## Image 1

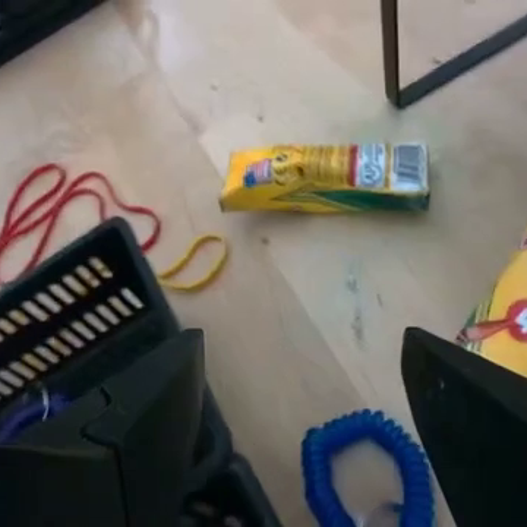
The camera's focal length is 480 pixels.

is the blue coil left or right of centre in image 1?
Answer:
Right.
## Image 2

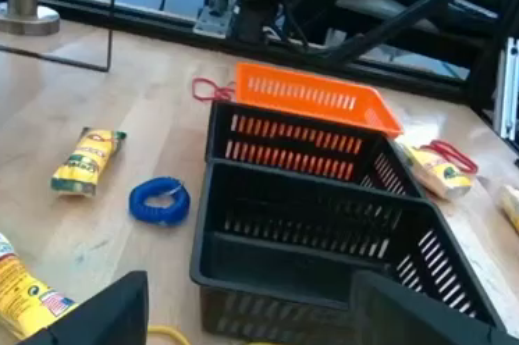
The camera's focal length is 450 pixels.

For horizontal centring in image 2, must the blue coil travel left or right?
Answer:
Right.
